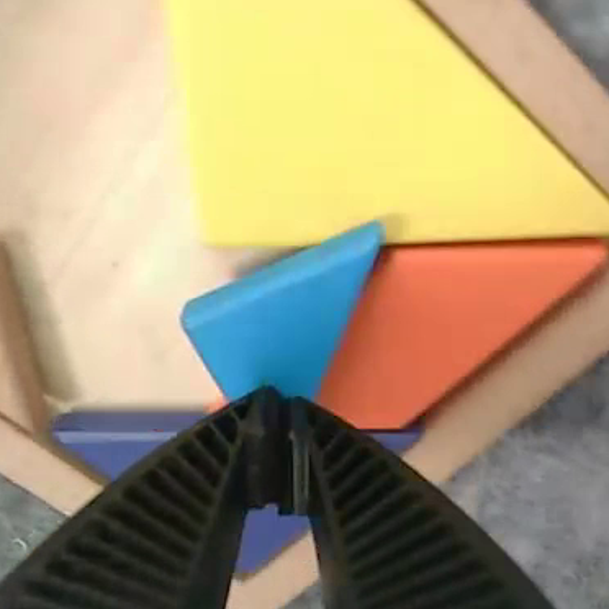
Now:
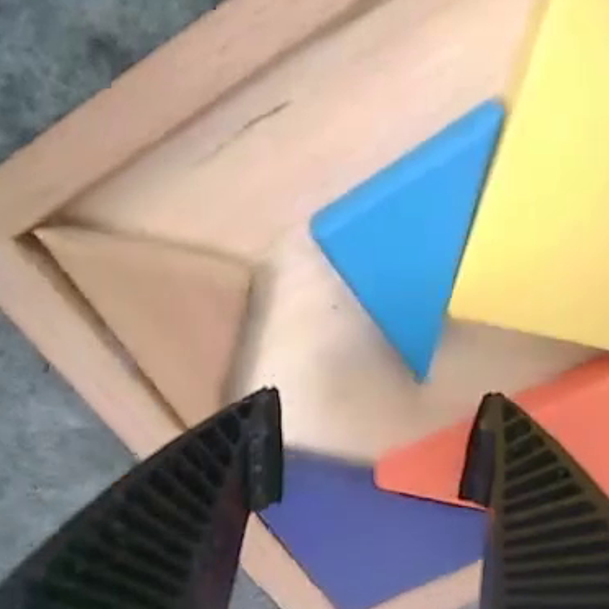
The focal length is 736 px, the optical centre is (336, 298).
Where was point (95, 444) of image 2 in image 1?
out of view
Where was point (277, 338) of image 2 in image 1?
[76, 307]
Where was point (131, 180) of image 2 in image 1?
out of view
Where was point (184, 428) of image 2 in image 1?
[14, 416]
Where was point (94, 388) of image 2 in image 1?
out of view
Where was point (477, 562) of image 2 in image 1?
hidden
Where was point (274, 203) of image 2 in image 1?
[14, 172]
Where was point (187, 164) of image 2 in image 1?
out of view
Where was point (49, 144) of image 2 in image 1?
out of view
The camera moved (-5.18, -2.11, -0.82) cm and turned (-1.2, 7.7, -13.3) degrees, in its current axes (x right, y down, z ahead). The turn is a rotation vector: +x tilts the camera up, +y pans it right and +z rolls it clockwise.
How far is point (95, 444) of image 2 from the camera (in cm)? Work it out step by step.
Match in image 1: out of view, so can't triangulate
Estimated depth: about 14.6 cm
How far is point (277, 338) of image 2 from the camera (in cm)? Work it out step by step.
Match in image 1: (76, 307)
Lens distortion: small
With the camera's turn undone = (76, 307) rotated by (1.2, -7.7, 13.3) degrees = (-34, 216)
Shift in x = -34 - 277 = -311 px
Pixels from centre = -34 - 336 = -370 px
Depth = (focal length * move right - pixels from centre * move ahead) / shift = (736 * (-5.18) - (-370) * (-0.82)) / (-311) = (-3812.48 - 303.4) / (-311) = -4115.88 / (-311) = 13.2 cm
